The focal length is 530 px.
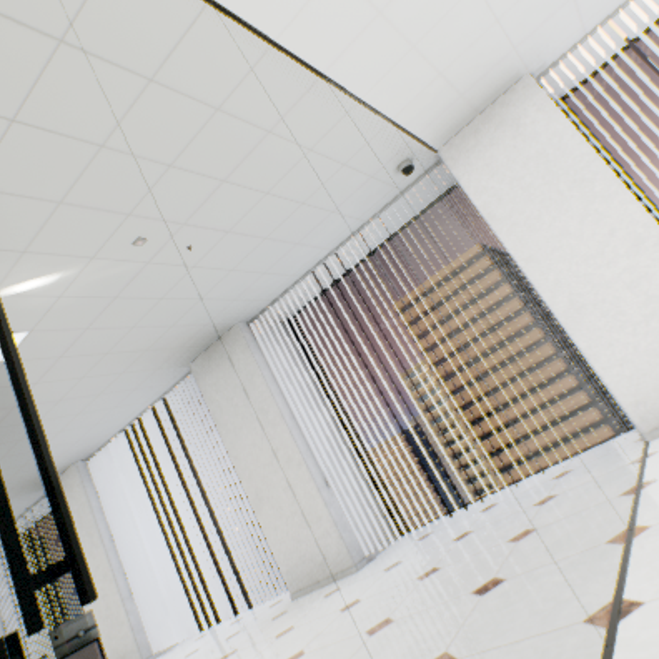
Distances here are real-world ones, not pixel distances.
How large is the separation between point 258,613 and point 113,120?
5826mm

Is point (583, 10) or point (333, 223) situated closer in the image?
point (583, 10)

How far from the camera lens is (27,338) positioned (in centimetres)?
434

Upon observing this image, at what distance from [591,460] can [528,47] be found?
3457 millimetres

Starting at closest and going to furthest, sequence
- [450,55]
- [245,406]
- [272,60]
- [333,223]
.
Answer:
[272,60], [450,55], [333,223], [245,406]

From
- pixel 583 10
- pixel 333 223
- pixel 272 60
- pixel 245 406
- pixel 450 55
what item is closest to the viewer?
pixel 272 60

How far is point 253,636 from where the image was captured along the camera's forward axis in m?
5.14

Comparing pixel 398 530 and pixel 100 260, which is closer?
pixel 100 260

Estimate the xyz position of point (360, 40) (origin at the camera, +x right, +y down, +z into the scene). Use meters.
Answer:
(0.18, -1.79, 3.20)

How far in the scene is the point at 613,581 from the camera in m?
2.14

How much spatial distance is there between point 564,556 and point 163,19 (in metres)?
3.22

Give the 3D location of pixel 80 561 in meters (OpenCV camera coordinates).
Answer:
(-0.50, 0.46, 1.07)

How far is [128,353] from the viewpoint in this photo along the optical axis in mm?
5619

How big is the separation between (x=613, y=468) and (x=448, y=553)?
1344mm

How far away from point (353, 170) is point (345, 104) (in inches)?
35.5

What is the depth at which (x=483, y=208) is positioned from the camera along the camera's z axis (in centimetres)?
480

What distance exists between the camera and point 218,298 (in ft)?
18.1

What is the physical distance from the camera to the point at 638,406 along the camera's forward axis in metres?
4.26

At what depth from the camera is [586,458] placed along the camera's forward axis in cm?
492

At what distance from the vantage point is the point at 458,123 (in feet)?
15.5

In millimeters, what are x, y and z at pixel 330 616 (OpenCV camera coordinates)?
(-7, 2174, 4213)

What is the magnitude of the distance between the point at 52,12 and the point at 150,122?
2.73 feet
